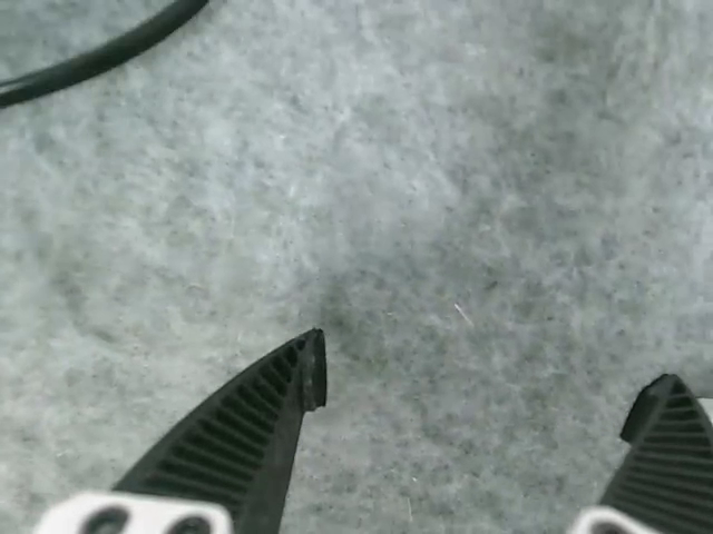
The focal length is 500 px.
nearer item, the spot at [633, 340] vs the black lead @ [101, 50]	the black lead @ [101, 50]
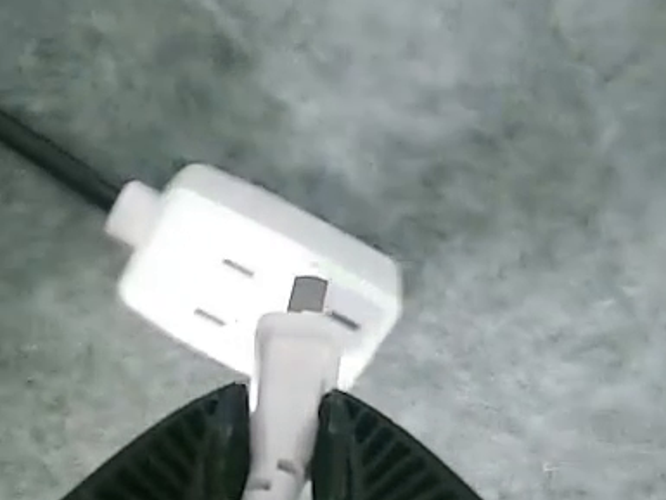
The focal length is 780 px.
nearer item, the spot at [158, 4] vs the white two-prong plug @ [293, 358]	the white two-prong plug @ [293, 358]
